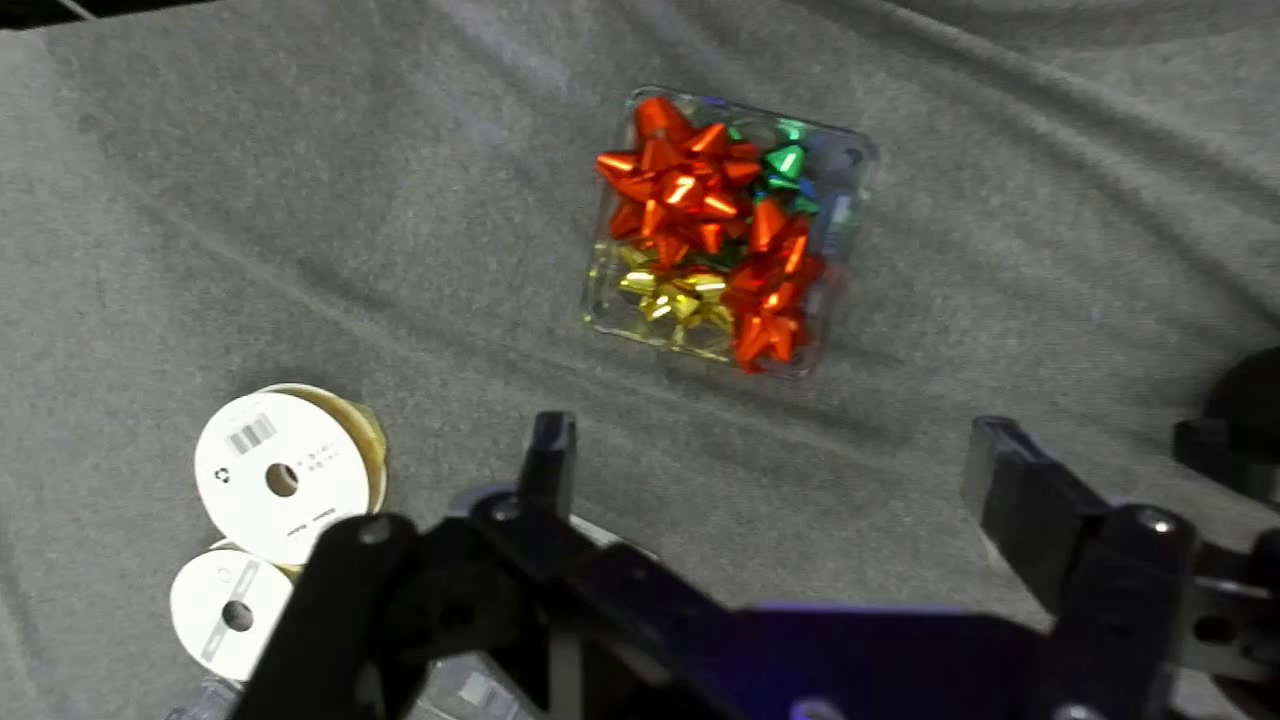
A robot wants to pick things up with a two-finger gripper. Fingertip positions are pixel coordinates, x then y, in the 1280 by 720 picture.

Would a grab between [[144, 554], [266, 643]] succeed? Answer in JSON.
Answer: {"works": false, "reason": "off_balance"}

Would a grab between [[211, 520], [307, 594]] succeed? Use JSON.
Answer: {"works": true}

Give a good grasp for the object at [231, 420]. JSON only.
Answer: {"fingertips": [[227, 399], [341, 515]]}

